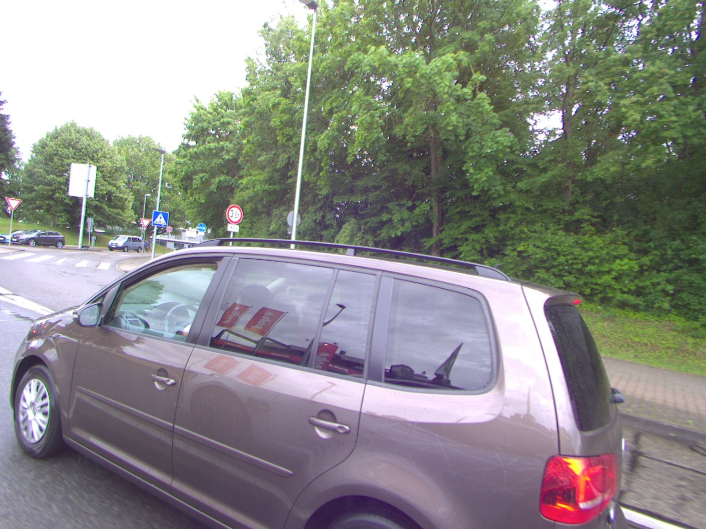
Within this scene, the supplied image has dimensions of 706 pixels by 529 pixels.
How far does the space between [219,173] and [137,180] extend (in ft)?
163

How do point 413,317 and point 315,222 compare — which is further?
point 315,222

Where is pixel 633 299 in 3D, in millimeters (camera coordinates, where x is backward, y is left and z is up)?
(-13104, -8402, -1024)

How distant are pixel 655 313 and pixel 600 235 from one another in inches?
111

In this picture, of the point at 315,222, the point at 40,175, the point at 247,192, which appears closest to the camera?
the point at 315,222

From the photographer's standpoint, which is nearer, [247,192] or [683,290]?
[683,290]

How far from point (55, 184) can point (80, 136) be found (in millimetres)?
8106

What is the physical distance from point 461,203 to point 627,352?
25.1ft

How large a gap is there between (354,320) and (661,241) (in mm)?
13864

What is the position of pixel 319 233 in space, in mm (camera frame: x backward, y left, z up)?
(-22384, 1749, 1509)

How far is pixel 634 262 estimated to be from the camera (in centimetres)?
1312

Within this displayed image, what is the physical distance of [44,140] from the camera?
173ft

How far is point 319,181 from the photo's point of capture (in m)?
20.3

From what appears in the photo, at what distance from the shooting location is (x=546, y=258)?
14.6m

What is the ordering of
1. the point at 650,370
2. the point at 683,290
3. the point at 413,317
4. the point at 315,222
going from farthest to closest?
1. the point at 315,222
2. the point at 683,290
3. the point at 650,370
4. the point at 413,317

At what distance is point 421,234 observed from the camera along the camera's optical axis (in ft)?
69.1

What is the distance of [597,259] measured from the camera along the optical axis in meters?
13.6

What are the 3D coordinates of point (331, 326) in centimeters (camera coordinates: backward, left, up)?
(-310, 15, -43)

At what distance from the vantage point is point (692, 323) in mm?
12645

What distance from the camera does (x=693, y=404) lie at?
7.20m

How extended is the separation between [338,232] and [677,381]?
16.1m

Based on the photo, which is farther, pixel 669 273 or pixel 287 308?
pixel 669 273

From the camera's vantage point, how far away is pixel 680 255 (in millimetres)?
13310
